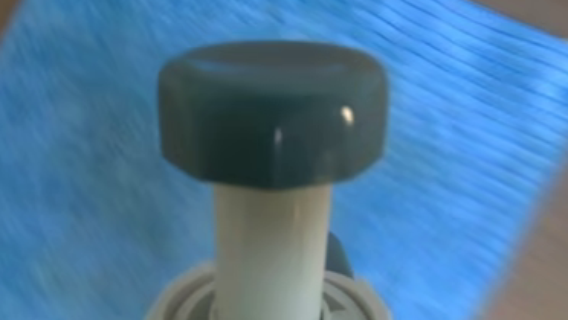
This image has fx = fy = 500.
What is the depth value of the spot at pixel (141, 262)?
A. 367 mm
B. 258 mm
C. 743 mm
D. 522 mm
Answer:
B. 258 mm
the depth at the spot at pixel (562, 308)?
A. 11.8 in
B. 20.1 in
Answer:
A. 11.8 in
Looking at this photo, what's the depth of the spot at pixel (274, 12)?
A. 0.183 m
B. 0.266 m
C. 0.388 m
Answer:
B. 0.266 m
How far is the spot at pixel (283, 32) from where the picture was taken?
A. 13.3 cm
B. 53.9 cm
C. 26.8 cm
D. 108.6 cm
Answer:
C. 26.8 cm
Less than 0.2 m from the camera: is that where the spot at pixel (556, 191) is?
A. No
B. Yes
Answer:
A. No
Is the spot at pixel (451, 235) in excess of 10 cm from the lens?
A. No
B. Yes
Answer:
B. Yes
